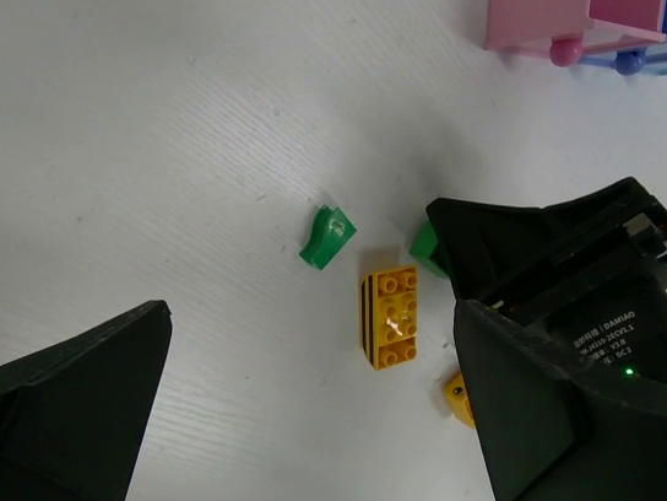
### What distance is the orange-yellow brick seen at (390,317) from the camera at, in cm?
Approximately 29.0 centimetres.

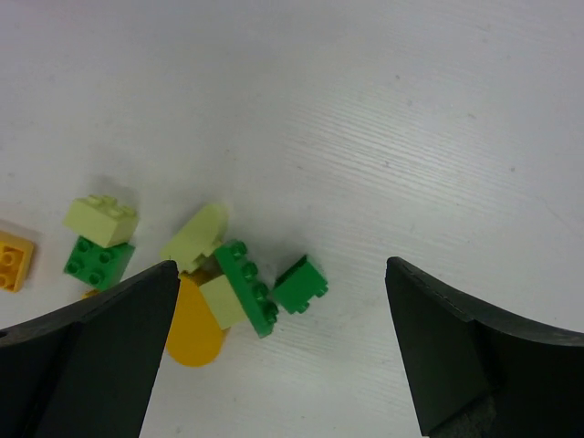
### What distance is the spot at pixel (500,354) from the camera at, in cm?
Approximately 6.5 centimetres.

